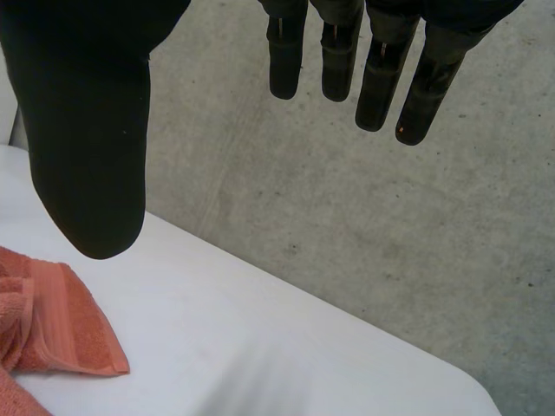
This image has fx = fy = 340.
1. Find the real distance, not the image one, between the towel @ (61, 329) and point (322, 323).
41.5 centimetres
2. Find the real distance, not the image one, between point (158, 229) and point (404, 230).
50.9 centimetres
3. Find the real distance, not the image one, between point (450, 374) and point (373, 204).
34.4 centimetres
